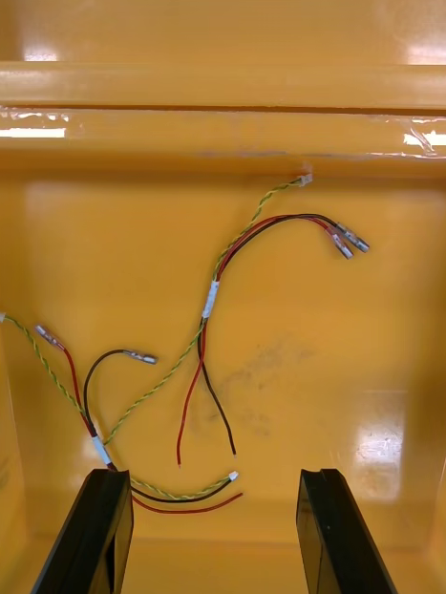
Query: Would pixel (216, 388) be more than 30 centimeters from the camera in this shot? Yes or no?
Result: No.
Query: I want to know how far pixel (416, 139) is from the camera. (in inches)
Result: 5.7 inches.
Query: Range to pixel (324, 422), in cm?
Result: 25.3 centimeters.
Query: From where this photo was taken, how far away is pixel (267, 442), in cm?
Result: 25.7 centimeters.
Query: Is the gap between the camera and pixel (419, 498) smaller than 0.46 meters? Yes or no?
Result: Yes.
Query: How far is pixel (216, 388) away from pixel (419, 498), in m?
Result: 0.171 meters.
